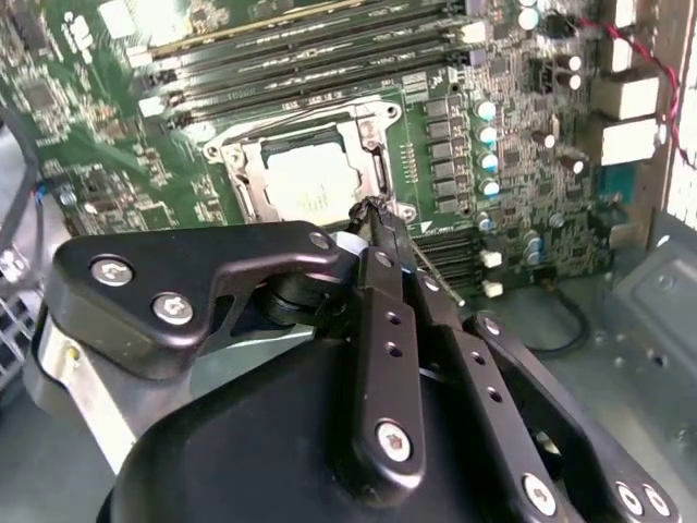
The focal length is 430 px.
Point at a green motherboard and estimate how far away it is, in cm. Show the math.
Pixel: (175, 113)
Opposite edges: (38, 146), (575, 146)
Size in pixels = 575 − 38 = 537 px
Actual size ≈ 28.1 cm
Distance = focal length × actual size ÷ size in pixels = 430 × 28.1 ÷ 537 = 22.5 cm
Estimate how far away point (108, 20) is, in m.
0.195
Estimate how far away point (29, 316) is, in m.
0.282
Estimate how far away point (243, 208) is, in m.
0.236
